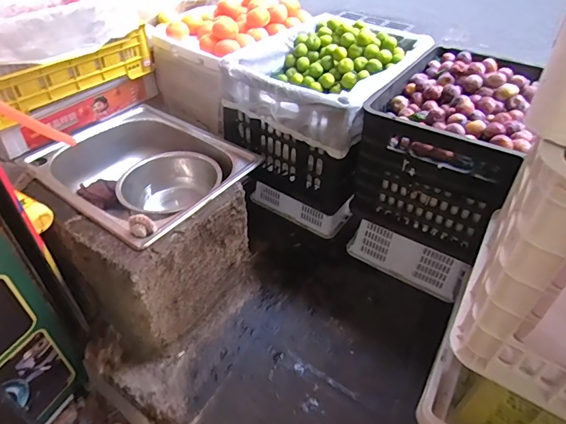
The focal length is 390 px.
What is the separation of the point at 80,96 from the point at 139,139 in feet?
0.597

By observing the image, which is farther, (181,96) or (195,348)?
(181,96)

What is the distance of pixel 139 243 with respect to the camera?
699 mm

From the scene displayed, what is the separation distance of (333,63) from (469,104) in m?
0.408

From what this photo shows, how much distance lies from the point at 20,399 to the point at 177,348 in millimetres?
305

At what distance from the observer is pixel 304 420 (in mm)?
800

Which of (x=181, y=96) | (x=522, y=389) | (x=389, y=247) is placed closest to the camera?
(x=522, y=389)

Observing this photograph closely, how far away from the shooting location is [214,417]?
0.781 metres

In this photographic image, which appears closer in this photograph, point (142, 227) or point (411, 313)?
point (142, 227)

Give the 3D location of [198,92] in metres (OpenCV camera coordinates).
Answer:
(-0.241, -0.341, 1.096)

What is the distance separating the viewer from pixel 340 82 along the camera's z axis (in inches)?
42.49

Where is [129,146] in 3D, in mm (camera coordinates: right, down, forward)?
(-436, -186, 1097)

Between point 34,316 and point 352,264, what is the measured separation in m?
0.731

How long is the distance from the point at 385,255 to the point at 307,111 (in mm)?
447

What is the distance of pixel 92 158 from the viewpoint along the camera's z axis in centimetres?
110.0

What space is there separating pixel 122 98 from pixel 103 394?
788mm

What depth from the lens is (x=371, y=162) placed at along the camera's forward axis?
2.790 ft

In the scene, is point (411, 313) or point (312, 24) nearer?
point (411, 313)

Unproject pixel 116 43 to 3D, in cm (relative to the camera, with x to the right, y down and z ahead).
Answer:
(-43.5, -44.2, 98.9)

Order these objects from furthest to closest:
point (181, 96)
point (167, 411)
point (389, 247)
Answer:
point (181, 96) > point (389, 247) > point (167, 411)

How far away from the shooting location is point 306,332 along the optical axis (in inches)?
35.88

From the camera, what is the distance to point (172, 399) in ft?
2.622

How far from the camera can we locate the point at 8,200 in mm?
596
